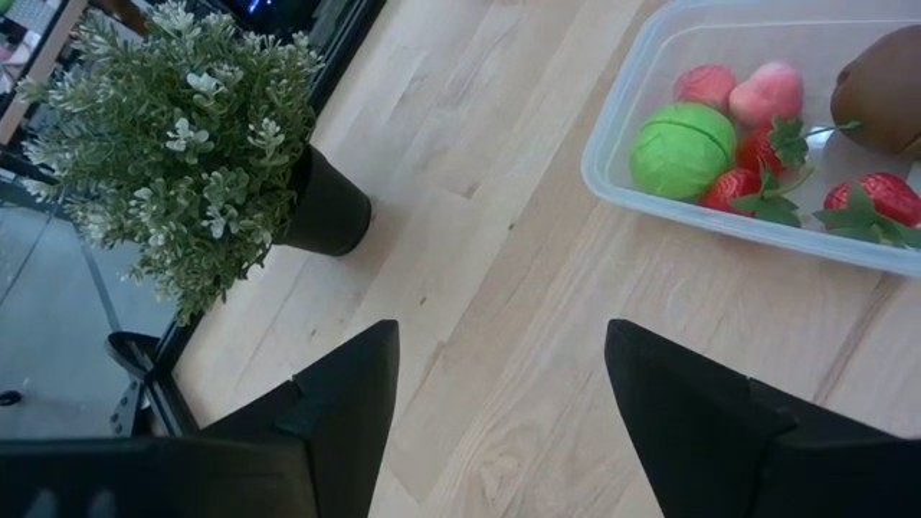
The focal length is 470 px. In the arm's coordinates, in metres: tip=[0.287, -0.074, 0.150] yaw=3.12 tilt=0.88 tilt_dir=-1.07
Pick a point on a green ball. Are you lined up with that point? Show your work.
Green ball: at (679, 148)
Where the gripper would land, going straight down: (650, 401)
Gap right in the image ≈ 0.040 m
Gap up in the image ≈ 0.116 m
Image right, in the arm's axes = (cos(yaw), sin(yaw)) = (cos(3.12), sin(3.12)) = (-1.000, 0.022)
Image up, in the arm's axes = (-sin(yaw), cos(yaw)) = (-0.022, -1.000)
Move = gap right × image right + gap up × image up = 0.040 × (-1.000, 0.022) + 0.116 × (-0.022, -1.000) = (-0.043, -0.115) m
Goal = tip + move = (0.287, -0.074) + (-0.043, -0.115) = (0.244, -0.189) m
Distance to move = √((-0.043)² + (-0.115)²) = 0.123 m
Lined up (within 0.02 m)? 0.123 ≥ 0.02, so no
